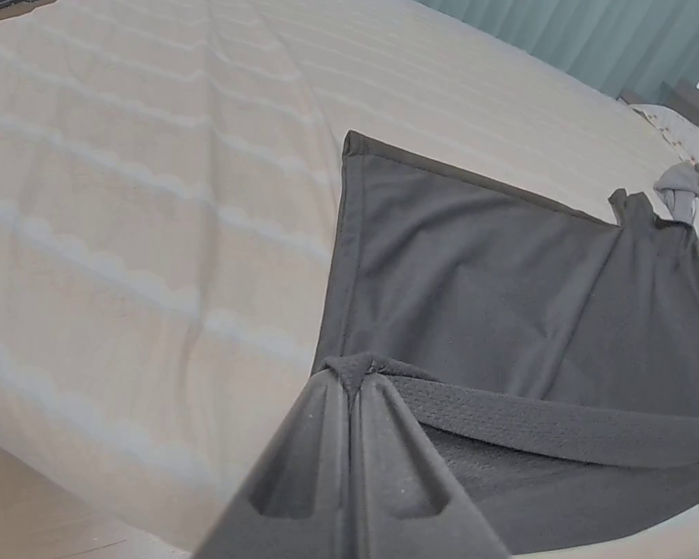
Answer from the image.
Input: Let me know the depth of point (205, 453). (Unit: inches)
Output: roughly 6.4 in
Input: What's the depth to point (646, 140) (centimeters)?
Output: roughly 87.6 cm
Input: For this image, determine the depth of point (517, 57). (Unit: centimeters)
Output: roughly 95.5 cm
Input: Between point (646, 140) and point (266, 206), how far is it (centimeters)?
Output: roughly 122.9 cm
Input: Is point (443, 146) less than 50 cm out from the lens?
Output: yes
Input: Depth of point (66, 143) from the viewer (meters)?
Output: roughly 0.218 m
